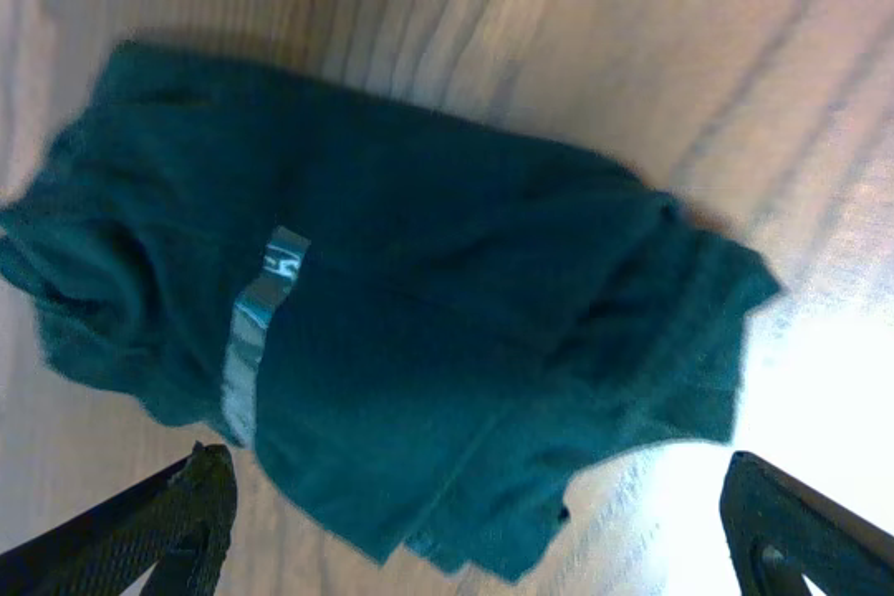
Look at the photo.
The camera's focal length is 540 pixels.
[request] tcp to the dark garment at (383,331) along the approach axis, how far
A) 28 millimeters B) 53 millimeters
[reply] B
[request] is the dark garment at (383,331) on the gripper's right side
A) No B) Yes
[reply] A
